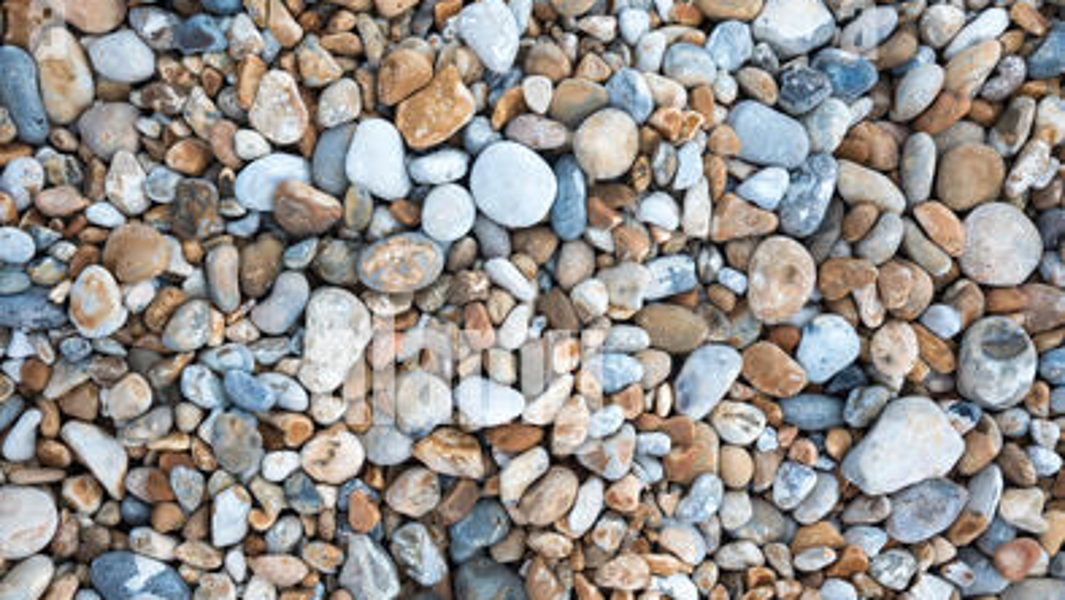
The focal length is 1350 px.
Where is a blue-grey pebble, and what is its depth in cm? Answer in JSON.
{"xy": [22, 93], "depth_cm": 60.0}
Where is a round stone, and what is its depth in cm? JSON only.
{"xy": [996, 363], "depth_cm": 63.0}
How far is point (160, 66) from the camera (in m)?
0.611
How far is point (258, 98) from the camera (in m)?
0.601
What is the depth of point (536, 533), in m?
0.621
